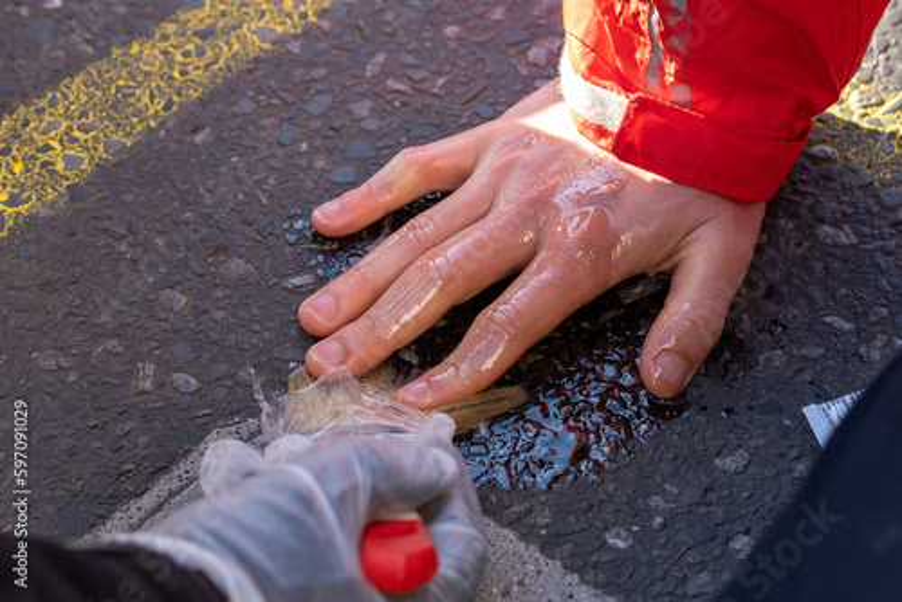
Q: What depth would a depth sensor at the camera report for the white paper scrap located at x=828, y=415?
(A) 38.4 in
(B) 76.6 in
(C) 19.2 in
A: C
